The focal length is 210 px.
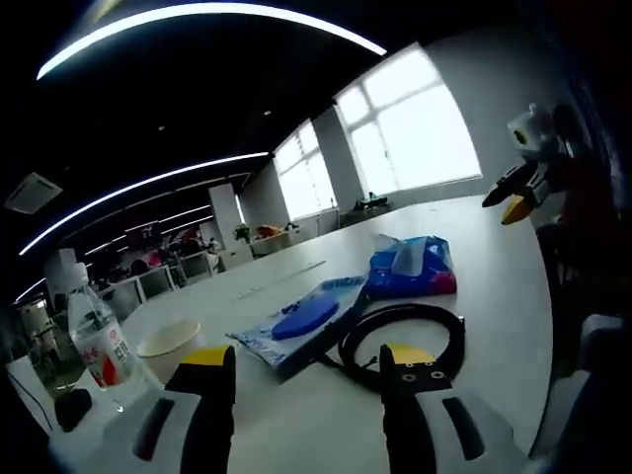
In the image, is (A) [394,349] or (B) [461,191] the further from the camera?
(B) [461,191]

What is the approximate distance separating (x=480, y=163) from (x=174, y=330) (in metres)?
2.36

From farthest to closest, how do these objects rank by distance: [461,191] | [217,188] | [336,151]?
1. [217,188]
2. [336,151]
3. [461,191]

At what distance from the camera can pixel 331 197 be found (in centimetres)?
380.6

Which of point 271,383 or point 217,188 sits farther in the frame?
point 217,188

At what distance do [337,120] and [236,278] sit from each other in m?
3.17

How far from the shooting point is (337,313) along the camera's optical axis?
0.846ft

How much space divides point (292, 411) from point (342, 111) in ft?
11.90

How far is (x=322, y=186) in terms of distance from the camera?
3909mm

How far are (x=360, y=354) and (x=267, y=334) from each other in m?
0.13

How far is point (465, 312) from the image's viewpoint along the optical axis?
0.19 meters

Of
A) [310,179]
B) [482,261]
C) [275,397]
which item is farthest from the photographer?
[310,179]

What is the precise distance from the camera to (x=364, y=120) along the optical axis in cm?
254.9

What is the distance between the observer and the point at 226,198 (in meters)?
5.27

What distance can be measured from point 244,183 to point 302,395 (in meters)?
6.21

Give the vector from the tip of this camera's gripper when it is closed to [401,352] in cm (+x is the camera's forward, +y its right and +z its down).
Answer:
(-3.7, 4.6, -0.1)

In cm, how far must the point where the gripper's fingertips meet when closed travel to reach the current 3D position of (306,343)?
9.7

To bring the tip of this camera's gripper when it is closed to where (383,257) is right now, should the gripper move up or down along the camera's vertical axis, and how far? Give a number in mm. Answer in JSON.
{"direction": "up", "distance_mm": 39}

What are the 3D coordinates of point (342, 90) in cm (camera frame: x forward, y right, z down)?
(261.5, 46.7, -256.4)

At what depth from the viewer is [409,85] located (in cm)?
172.1

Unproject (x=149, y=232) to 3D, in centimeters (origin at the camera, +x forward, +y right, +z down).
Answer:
(293.4, -296.3, -31.8)

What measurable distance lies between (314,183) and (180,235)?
3738mm

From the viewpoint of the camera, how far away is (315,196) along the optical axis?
419.3 centimetres

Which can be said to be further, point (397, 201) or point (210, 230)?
point (210, 230)

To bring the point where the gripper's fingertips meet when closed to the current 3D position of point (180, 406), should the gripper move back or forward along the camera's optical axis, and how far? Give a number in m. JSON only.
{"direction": "back", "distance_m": 0.080}

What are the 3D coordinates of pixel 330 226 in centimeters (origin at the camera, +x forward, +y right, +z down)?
(298.0, 24.6, -33.5)

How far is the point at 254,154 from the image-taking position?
4.70 m
